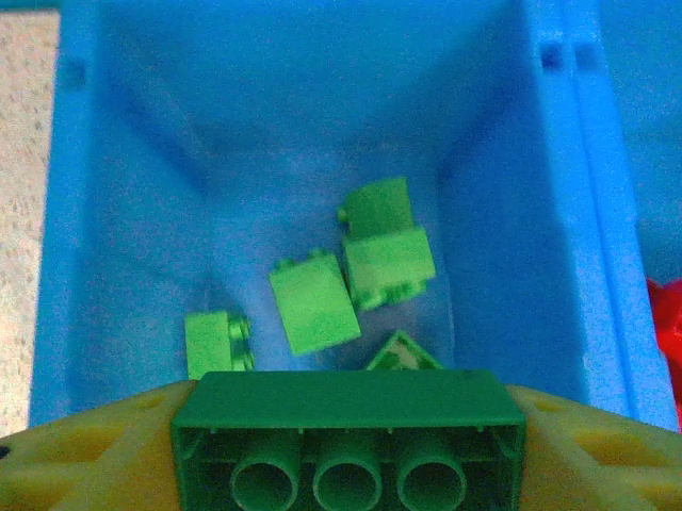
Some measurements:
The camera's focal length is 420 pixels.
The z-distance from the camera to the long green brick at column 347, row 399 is 7 cm.
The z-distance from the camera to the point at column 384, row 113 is 19 cm.
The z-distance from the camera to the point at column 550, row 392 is 12 cm.
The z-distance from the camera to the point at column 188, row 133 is 20 cm.
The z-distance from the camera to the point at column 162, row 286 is 16 cm.
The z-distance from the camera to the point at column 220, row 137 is 21 cm.
